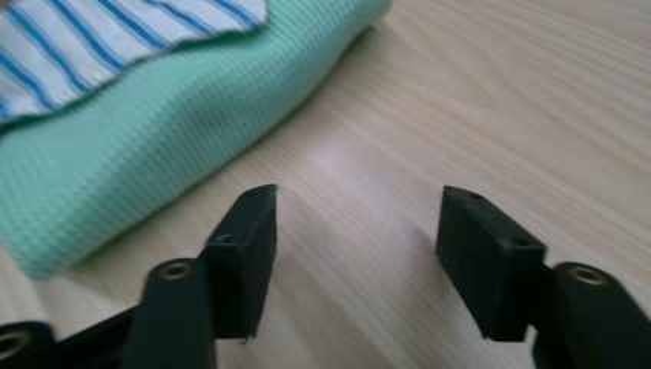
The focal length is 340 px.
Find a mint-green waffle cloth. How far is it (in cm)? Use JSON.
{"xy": [100, 160], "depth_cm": 9.6}
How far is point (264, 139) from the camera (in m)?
0.138
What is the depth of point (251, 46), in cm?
11.3
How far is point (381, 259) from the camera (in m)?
0.113
